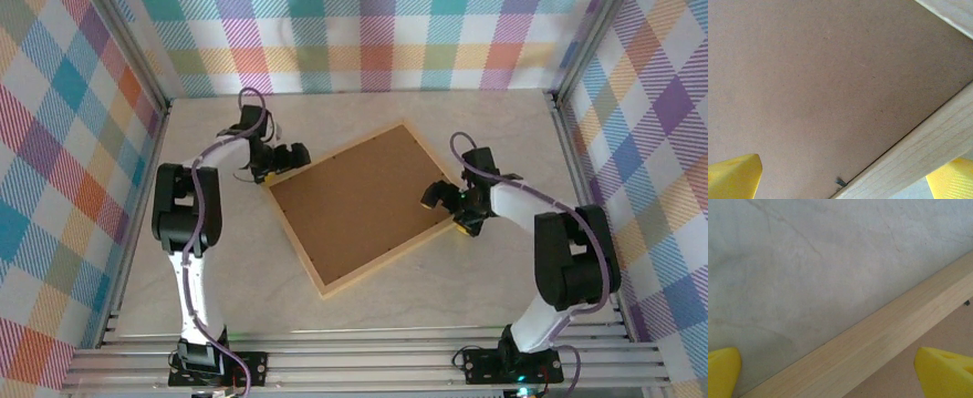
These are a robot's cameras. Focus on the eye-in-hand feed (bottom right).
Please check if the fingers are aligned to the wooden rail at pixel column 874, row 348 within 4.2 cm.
yes

